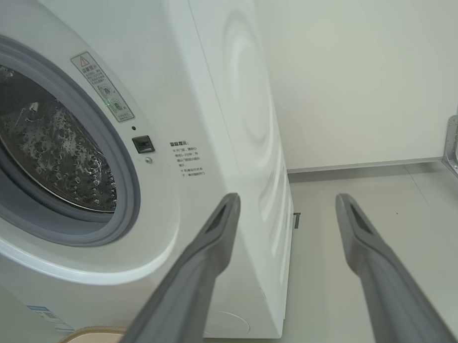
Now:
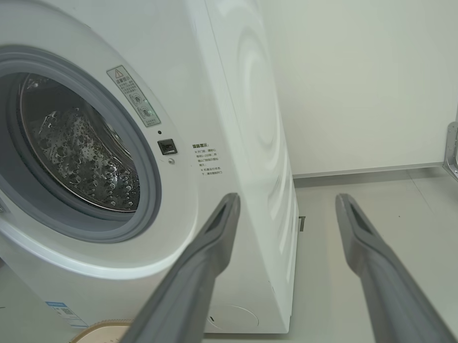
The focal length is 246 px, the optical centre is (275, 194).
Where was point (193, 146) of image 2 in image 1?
[171, 144]
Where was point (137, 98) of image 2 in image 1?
[107, 90]
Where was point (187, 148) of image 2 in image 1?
[165, 146]
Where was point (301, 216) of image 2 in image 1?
[296, 213]
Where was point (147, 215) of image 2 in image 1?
[127, 218]
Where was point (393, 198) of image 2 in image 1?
[391, 194]
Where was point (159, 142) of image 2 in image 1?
[134, 139]
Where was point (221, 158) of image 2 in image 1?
[203, 157]
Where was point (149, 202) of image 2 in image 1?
[127, 204]
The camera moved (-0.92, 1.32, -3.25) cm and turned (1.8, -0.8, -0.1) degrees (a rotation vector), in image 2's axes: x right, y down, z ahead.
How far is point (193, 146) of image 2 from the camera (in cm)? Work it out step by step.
In image 1: (171, 144)
Lens distortion: small
With the camera's turn undone = (171, 144) rotated by (-1.8, 0.8, 0.1) degrees = (176, 152)
Parallax in x = 176 - 193 = -17 px
Pixels from centre = 176 - 275 = -99 px
Depth = (focal length × move right - pixels from centre × move ahead) / parallax = (246 × (-0.92) - (-99) × (-3.25)) / (-17) = (-226.32 - 321.75) / (-17) = -548.07 / (-17) = 32.2 cm
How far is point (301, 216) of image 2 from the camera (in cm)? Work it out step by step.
In image 1: (296, 213)
Lens distortion: small
With the camera's turn undone = (296, 213) rotated by (-1.8, 0.8, 0.1) degrees = (299, 221)
Parallax in y = 221 - 216 = 5 px, too small to triangulate
Estimated depth ≈ 93.4 cm
